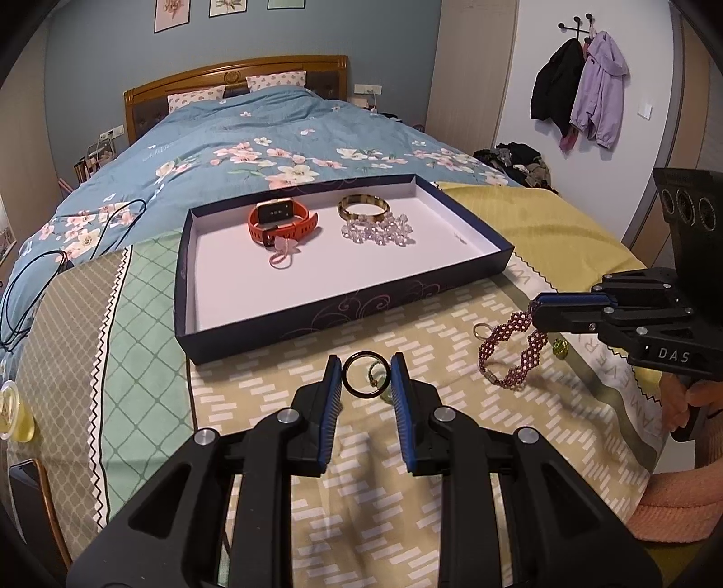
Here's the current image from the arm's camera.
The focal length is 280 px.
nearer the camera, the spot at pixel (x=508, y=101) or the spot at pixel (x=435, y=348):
spot at pixel (x=435, y=348)
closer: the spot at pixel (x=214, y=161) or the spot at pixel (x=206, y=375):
spot at pixel (x=206, y=375)
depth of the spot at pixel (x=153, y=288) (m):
0.206
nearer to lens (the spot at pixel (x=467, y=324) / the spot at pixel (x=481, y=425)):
spot at pixel (x=481, y=425)
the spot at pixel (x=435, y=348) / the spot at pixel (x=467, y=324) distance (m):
0.039
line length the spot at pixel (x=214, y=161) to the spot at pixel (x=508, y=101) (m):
1.943
